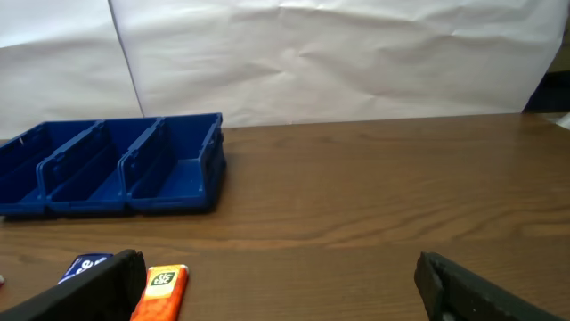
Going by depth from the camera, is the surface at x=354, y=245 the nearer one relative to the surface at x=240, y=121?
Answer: Yes
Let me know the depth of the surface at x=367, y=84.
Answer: The camera is 57.3 cm from the surface at x=367, y=84.
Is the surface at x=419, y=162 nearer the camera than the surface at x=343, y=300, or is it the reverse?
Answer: Pretty sure it's the surface at x=343, y=300.
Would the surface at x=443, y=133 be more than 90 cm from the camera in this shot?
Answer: No
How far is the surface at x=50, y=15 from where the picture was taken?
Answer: I'd say 49.4 cm.
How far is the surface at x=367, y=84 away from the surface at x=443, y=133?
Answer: They're about 17.1 cm apart.
